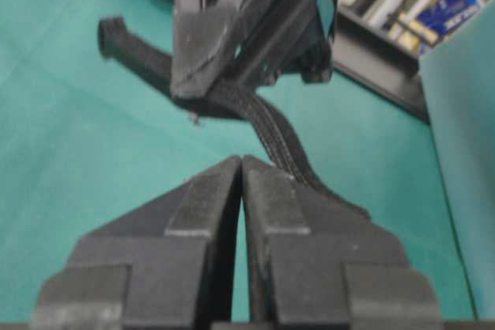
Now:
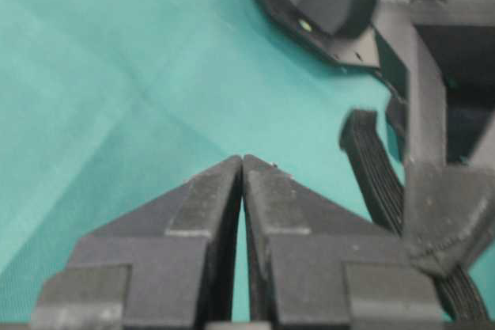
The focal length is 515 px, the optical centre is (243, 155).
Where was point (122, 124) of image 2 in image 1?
[7, 89]
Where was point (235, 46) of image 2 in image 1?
[116, 12]
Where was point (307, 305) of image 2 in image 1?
on the gripper
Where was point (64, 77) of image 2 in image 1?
out of view
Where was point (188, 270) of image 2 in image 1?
on the gripper
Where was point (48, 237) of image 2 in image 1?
out of view
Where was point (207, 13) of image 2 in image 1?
out of view
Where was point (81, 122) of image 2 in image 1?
out of view
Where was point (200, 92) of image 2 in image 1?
[84, 55]
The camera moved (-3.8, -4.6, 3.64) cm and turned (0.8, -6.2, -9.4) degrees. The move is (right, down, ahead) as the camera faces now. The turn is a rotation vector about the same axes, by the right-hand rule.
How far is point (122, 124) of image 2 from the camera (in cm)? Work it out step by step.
In image 1: (7, 89)
Lens distortion: small
Corrected for the turn = (7, 89) rotated by (-0.8, 6.2, 9.4) degrees = (84, 67)
Disparity in y = 67 - 124 = -57 px
Pixels from centre = 67 - 155 = -88 px
Depth = (focal length * move down - pixels from centre * move ahead) / disparity = (515 * (-4.6) - (-88) * 3.64) / (-57) = (-2369 - (-320.32)) / (-57) = -2048.68 / (-57) = 35.9 cm
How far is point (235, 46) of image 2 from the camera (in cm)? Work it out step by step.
In image 1: (116, 12)
Lens distortion: small
Corrected for the turn = (116, 12) rotated by (-0.8, 6.2, 9.4) degrees = (198, 8)
Disparity in y = 8 - 46 = -38 px
Pixels from centre = 8 - 155 = -147 px
Depth = (focal length * move down - pixels from centre * move ahead) / disparity = (515 * (-4.6) - (-147) * 3.64) / (-38) = (-2369 - (-535.08)) / (-38) = -1833.92 / (-38) = 48.3 cm
